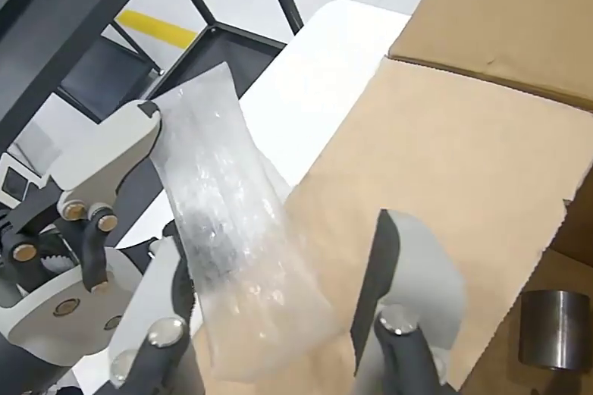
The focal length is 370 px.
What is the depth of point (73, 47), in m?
0.454
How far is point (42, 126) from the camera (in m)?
1.772
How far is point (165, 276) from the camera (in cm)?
10.0
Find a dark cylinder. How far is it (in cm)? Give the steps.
Pixel: (555, 321)
Opposite edges: (554, 369), (558, 290)
Size in pixels = √((558 − 554)² + (369 − 290)²) = 79 px
Real size ≈ 5.1 cm
Depth = focal length × real size ÷ size in pixels = 370 × 5.1 ÷ 79 = 23.9 cm
